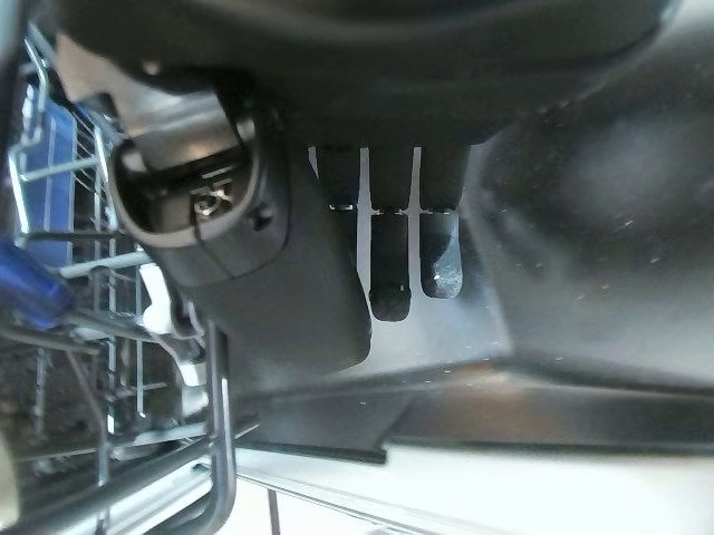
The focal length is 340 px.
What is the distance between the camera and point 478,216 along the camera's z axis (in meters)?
0.15

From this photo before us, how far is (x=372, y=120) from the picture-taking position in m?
0.06

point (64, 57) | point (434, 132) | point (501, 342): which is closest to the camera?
point (64, 57)

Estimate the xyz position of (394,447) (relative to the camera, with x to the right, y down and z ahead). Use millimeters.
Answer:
(15, 68, 135)

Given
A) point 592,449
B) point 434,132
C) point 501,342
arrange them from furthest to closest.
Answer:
1. point 501,342
2. point 592,449
3. point 434,132

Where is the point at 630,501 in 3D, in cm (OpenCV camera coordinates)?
(7.6, 6.2, 9.2)

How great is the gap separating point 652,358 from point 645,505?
0.05 metres

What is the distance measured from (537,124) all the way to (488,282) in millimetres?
67

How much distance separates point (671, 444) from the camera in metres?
0.09

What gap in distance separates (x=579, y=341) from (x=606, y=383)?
17 mm

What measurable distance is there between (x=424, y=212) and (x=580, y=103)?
0.239ft

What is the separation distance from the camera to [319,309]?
7.6 centimetres

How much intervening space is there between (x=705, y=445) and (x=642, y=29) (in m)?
0.11

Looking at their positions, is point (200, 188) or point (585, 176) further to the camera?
point (585, 176)

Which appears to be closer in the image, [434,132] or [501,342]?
[434,132]

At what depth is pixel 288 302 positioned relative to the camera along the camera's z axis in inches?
2.77

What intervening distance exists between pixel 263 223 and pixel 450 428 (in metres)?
0.11

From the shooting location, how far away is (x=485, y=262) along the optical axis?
0.15m

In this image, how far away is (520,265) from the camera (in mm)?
142

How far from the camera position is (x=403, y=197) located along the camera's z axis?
114mm

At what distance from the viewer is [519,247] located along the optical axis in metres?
0.14

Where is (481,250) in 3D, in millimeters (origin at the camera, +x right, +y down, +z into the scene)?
(57, -13, 153)
